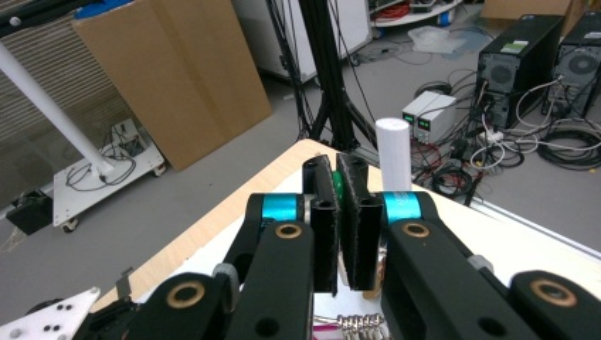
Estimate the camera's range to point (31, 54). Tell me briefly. Point (31, 54) lies at roughly 6 feet from the camera.
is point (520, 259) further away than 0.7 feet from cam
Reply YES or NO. YES
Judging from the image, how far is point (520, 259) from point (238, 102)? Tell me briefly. Straight-line distance, point (520, 259) to point (238, 102): 6 feet.
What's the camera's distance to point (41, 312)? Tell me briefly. In camera coordinates, point (41, 312) has a depth of 1 foot.
